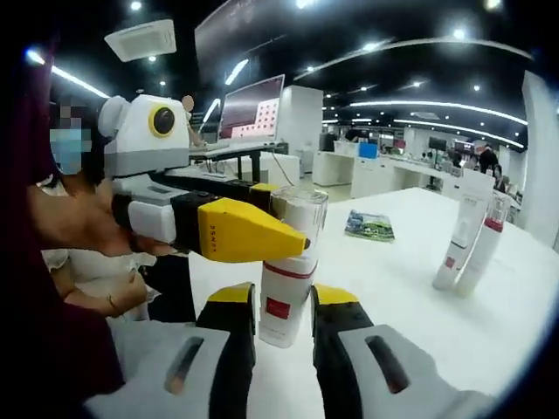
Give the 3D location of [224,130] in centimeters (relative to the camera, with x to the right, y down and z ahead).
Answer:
(-25.0, -32.0, 72.1)

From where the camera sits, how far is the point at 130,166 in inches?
3.81

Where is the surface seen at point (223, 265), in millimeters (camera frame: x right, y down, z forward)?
(-99, 100, 281)

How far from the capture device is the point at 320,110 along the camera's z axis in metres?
4.63

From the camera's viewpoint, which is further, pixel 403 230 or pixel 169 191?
pixel 403 230

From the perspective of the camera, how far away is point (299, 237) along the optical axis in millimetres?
81

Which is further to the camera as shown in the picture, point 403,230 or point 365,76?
point 365,76

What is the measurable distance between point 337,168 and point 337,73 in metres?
2.37

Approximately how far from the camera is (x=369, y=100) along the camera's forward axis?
14.627ft

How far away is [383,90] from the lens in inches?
143.27

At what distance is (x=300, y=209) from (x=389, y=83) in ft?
16.44

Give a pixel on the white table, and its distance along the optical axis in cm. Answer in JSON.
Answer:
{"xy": [410, 289], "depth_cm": 21.8}

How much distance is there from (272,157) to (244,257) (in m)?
2.00

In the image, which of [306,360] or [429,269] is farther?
[429,269]

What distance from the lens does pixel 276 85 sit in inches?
20.82

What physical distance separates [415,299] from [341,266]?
0.14 m

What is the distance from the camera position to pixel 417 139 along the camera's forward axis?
14.105ft

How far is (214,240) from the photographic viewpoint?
0.240ft
